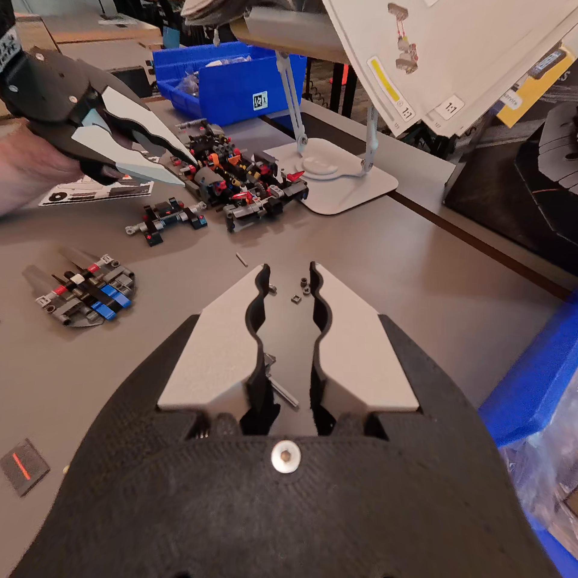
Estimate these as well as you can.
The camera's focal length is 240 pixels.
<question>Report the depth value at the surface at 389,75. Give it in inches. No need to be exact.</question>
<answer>about 8 in</answer>
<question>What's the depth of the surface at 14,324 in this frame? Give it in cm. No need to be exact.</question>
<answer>about 23 cm</answer>
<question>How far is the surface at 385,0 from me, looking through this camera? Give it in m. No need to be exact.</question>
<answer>about 0.20 m</answer>
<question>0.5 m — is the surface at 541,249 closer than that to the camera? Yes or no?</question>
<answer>yes</answer>
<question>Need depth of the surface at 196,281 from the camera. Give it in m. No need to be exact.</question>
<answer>about 0.26 m</answer>
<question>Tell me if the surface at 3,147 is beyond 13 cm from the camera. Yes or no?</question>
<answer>yes</answer>
